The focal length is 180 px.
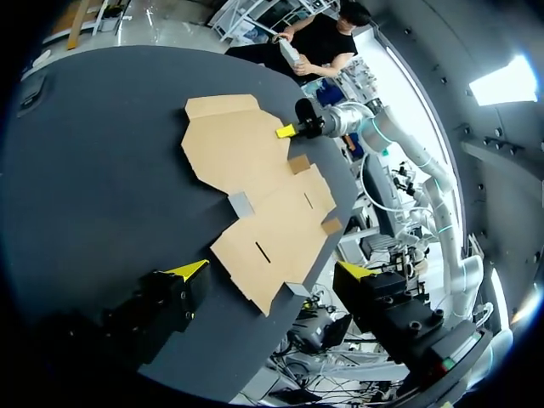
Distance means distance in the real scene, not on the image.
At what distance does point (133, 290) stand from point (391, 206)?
1.99 metres

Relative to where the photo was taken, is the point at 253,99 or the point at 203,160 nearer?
the point at 203,160

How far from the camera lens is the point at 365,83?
3.46m

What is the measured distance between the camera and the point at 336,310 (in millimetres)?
1622

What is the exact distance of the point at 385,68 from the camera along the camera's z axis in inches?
117.44

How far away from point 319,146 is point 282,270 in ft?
1.56

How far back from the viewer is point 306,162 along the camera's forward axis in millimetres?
425

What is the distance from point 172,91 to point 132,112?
0.10 metres

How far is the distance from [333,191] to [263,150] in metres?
0.30

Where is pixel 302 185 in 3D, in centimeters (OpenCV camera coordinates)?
(7.0, -3.5, 43.6)

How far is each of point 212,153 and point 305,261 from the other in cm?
27.2

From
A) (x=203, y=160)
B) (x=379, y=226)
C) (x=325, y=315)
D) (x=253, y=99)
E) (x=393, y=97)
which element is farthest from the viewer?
(x=393, y=97)

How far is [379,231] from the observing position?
140.7 centimetres

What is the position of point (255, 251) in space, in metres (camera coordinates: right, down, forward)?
(-0.028, 0.080, 0.274)

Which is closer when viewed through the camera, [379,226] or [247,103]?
[247,103]

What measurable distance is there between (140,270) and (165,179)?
4.81 inches

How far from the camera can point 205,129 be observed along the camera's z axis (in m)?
0.28

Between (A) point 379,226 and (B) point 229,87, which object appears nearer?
(B) point 229,87

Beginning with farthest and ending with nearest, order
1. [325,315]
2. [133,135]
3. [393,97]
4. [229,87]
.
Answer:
[393,97]
[325,315]
[229,87]
[133,135]

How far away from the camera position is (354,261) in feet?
6.04

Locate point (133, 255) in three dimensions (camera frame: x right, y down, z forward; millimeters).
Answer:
(-157, 62, 150)

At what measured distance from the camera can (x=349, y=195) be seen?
2.239 ft

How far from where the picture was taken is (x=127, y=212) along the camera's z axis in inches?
6.27
